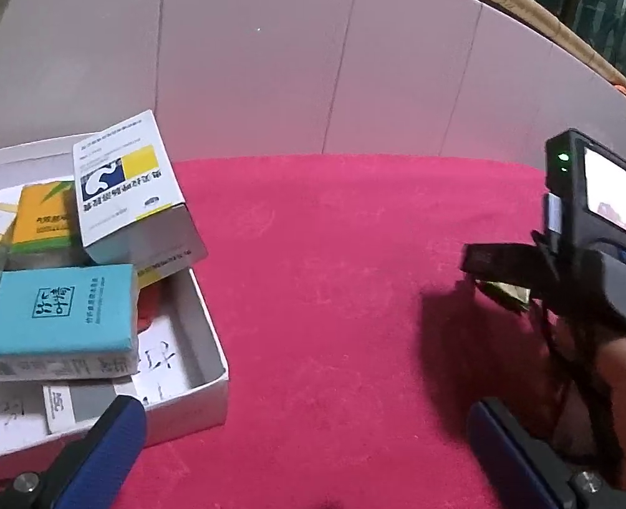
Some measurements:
Question: Find the depth of the packet at (x=507, y=295). Use a full sentence.
Answer: From the lens, the packet at (x=507, y=295) is about 26.7 centimetres away.

Question: Find the depth of the white shallow box at (x=211, y=354). Use a full sentence.
Answer: From the lens, the white shallow box at (x=211, y=354) is about 16.4 centimetres away.

Question: Find the depth of the point at (x=143, y=304). Use a full sentence.
Answer: From the lens, the point at (x=143, y=304) is about 20.6 centimetres away.

Question: Find the depth of the point at (x=143, y=122). Use a full sentence.
Answer: From the lens, the point at (x=143, y=122) is about 17.9 centimetres away.

